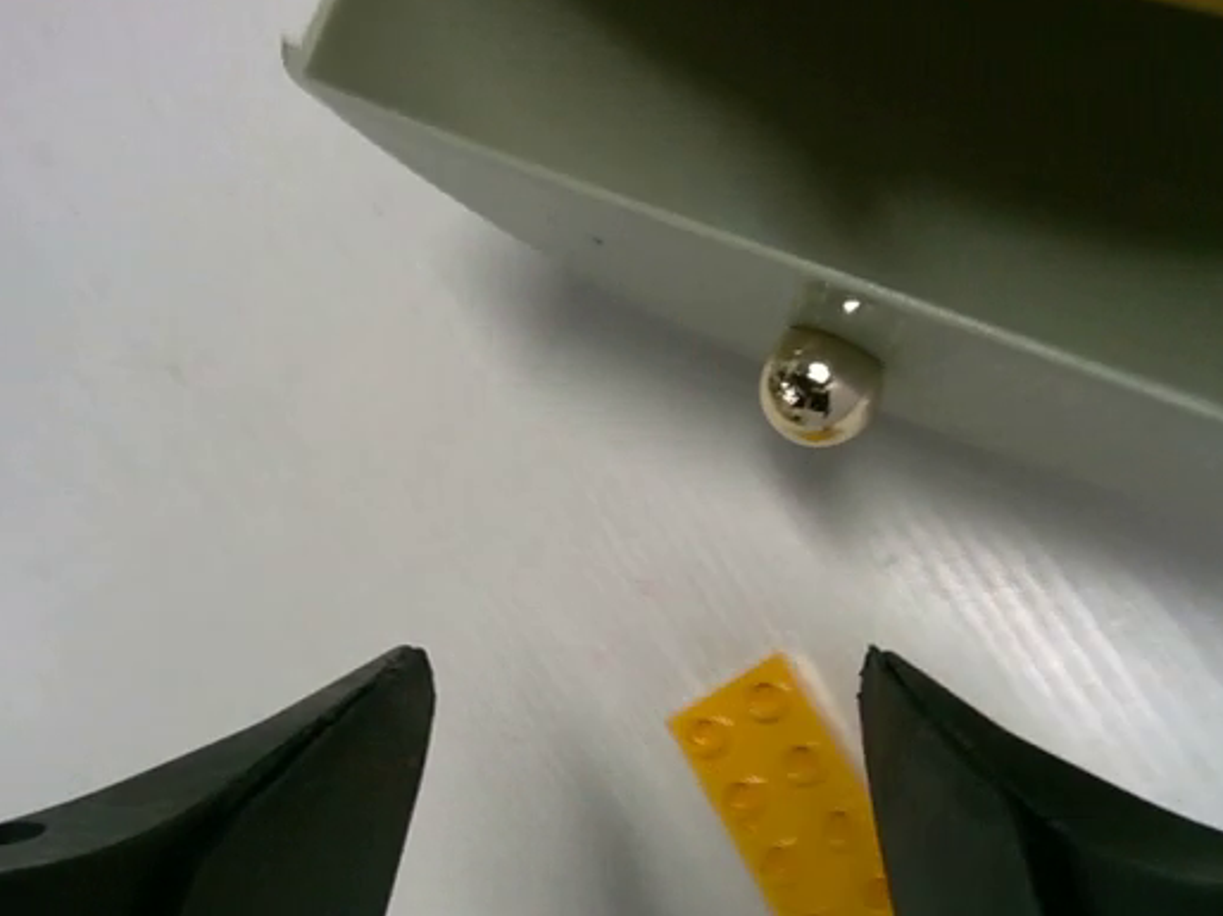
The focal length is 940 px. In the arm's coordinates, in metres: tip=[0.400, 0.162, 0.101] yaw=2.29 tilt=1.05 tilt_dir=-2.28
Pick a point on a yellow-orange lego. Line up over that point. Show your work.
Yellow-orange lego: at (781, 781)
Spot straight below the gripper: (727, 682)
Error right in the image ≈ 0.012 m
Error up in the image ≈ -0.023 m
Image right, in the arm's axes = (cos(yaw), sin(yaw)) = (cos(2.29), sin(2.29)) = (-0.659, 0.752)
Image up, in the arm's axes = (-sin(yaw), cos(yaw)) = (-0.752, -0.659)
Move = error right × image right + error up × image up = 0.012 × (-0.659, 0.752) + (-0.023) × (-0.752, -0.659) = (0.009, 0.024) m
Target = tip + move = (0.400, 0.162) + (0.009, 0.024) = (0.409, 0.186) m
Distance to move = √(0.009² + 0.024²) = 0.026 m
Already lined up (within 0.02 m)? 0.026 ≥ 0.02, so no
